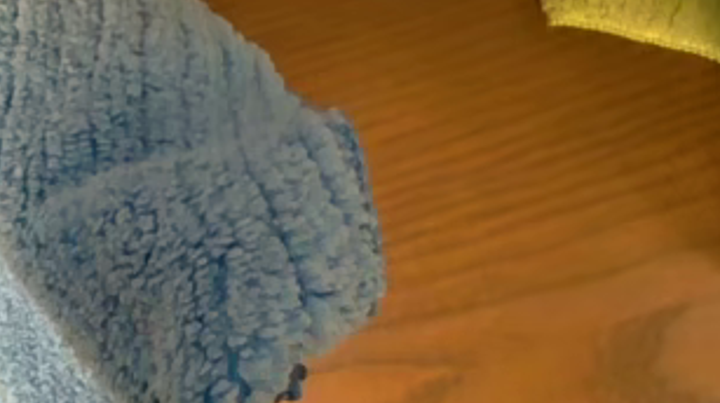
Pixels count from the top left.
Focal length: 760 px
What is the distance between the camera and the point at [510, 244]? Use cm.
Depth: 25.6 cm.

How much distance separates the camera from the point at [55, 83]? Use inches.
5.2 in or so.

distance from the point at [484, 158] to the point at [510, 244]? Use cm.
About 2.9 cm apart.

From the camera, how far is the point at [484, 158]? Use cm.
Maybe 25.2 cm.

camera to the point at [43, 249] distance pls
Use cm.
It's about 11.4 cm away.

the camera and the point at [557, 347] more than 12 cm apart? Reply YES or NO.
YES

